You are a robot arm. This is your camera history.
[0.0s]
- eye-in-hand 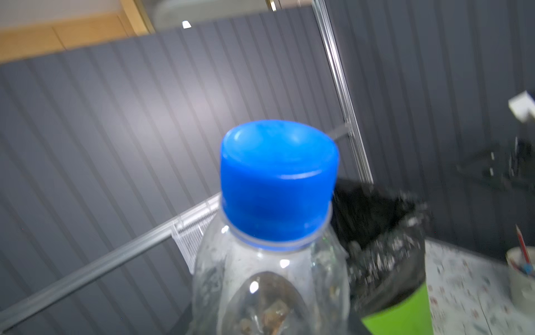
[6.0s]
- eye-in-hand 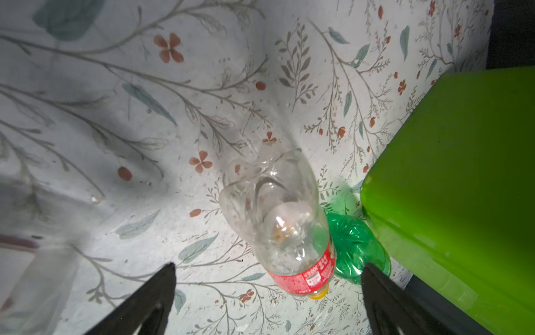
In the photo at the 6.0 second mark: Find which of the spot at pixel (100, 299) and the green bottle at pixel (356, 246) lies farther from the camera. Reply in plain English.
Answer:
Given the spot at pixel (100, 299) and the green bottle at pixel (356, 246), the farther one from the lens is the green bottle at pixel (356, 246).
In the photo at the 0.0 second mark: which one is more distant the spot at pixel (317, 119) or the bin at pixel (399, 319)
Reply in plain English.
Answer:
Of the spot at pixel (317, 119) and the bin at pixel (399, 319), the one sitting further away is the spot at pixel (317, 119).
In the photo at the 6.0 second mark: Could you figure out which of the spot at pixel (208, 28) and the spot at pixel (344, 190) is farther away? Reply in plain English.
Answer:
Between the spot at pixel (344, 190) and the spot at pixel (208, 28), the one that lies farther from the camera is the spot at pixel (344, 190).
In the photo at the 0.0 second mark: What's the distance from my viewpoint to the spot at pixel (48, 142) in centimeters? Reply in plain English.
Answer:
The distance between the camera and the spot at pixel (48, 142) comes out to 43.9 centimeters.
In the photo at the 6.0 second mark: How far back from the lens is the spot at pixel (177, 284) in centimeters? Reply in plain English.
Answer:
The distance between the lens and the spot at pixel (177, 284) is 14.7 centimeters.
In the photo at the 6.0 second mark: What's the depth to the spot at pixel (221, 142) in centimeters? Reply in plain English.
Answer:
Along the camera's viewing axis, the spot at pixel (221, 142) is 13.1 centimeters out.
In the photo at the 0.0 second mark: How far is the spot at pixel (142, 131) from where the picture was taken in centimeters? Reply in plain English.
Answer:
In camera coordinates, the spot at pixel (142, 131) has a depth of 51.4 centimeters.
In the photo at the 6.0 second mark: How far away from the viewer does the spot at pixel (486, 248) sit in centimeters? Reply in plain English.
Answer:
As far as I can tell, the spot at pixel (486, 248) is 15.7 centimeters from the camera.
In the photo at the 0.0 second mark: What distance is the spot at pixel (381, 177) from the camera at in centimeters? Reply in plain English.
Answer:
In camera coordinates, the spot at pixel (381, 177) has a depth of 82.6 centimeters.
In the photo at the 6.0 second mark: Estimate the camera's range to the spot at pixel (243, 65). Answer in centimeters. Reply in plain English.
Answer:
The spot at pixel (243, 65) appears at a camera distance of 12.2 centimeters.
